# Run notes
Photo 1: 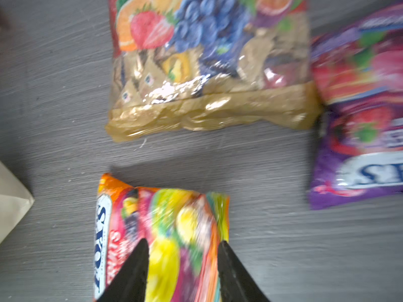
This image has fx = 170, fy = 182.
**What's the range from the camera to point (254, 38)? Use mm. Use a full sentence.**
The image puts point (254, 38) at a depth of 138 millimetres.

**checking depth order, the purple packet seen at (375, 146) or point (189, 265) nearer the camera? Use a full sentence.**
Of the purple packet seen at (375, 146) and point (189, 265), the shallower in depth is point (189, 265).

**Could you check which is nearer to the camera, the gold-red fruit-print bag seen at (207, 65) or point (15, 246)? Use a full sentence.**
Looking at the gold-red fruit-print bag seen at (207, 65) and point (15, 246), what sits nearer the lens is the gold-red fruit-print bag seen at (207, 65).

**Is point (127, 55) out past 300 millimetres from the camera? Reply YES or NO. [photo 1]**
NO

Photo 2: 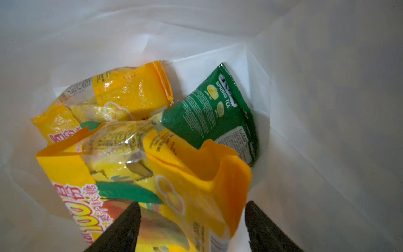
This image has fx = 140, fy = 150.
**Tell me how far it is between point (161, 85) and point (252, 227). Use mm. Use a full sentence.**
Measured in 3D, the distance from point (161, 85) to point (252, 227) is 140 millimetres.

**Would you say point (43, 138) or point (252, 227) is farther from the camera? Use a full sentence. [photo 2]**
Between point (43, 138) and point (252, 227), the greater distance from the camera belongs to point (43, 138).

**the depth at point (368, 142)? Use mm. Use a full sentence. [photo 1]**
Point (368, 142) has a depth from the camera of 146 millimetres.

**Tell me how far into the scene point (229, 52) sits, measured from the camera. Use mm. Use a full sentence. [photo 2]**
Point (229, 52) has a depth from the camera of 165 millimetres.

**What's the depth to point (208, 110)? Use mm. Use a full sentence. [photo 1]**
The distance from the camera to point (208, 110) is 154 millimetres.

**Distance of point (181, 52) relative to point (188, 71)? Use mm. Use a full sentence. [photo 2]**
Taking depth into account, point (188, 71) and point (181, 52) are 22 millimetres apart.

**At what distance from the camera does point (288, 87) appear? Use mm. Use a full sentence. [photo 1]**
The distance between the lens and point (288, 87) is 150 millimetres.

